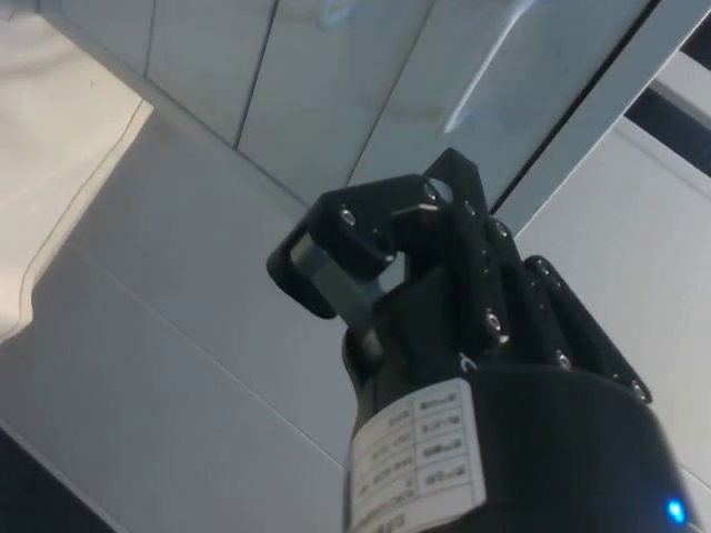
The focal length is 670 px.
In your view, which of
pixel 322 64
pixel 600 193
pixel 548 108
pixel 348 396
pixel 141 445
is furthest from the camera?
pixel 141 445

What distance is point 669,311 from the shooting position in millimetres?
1171

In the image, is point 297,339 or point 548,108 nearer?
point 548,108

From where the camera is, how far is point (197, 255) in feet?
4.319

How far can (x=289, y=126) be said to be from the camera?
1.288 feet

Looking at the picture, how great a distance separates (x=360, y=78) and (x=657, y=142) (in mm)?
962

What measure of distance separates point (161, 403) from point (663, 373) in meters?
0.942

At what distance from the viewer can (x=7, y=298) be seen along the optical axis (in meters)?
0.655

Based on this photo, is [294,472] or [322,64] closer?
[322,64]

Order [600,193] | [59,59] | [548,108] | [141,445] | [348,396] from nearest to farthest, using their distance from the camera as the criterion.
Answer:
[548,108] < [59,59] < [600,193] < [348,396] < [141,445]

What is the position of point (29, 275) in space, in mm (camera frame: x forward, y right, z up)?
(674, -325, 3)

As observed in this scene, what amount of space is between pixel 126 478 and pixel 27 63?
1089 millimetres

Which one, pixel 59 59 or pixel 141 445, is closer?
pixel 59 59

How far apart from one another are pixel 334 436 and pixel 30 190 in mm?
828

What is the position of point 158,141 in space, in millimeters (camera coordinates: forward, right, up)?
(1311, -386, 265)

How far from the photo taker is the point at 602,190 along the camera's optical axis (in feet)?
3.853

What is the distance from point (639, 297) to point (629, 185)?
0.193 m

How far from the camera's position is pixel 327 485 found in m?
1.296

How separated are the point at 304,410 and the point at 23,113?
0.878 m

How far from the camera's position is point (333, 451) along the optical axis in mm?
1288

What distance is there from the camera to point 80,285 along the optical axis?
1.377m

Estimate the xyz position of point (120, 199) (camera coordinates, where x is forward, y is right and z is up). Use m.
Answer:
(1.342, -0.469, 0.157)

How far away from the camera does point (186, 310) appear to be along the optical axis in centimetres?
133.0
